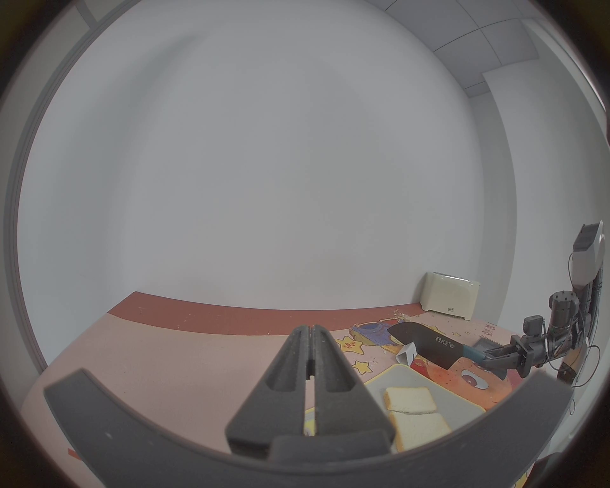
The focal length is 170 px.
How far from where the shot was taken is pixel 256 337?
0.284m

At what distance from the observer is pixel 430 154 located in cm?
62.4

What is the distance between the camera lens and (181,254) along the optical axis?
323 millimetres

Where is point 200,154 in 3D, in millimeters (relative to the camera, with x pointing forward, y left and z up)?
(315, 247, 210)

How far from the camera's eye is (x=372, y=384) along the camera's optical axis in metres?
0.196

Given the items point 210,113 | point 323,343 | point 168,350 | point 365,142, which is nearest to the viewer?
point 323,343

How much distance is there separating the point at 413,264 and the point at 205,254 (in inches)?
29.01

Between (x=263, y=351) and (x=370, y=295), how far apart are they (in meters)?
0.415

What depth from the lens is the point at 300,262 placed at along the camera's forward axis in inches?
17.02

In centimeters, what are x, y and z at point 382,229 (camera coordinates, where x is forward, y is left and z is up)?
(53.0, -25.6, 5.2)

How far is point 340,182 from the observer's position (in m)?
0.454

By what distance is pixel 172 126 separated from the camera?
10.89 inches

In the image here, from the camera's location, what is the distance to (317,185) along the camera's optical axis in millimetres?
429

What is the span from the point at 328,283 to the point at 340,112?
0.534 meters

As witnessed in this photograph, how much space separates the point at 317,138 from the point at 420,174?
49.5 cm

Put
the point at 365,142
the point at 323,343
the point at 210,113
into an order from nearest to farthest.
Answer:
the point at 323,343
the point at 210,113
the point at 365,142

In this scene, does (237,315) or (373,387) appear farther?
(237,315)

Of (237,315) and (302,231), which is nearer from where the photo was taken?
(237,315)

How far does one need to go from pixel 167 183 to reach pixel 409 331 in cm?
63.3

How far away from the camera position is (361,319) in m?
0.448

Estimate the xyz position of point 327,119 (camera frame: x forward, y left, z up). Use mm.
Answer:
(420, -62, 372)

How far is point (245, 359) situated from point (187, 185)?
37.2cm
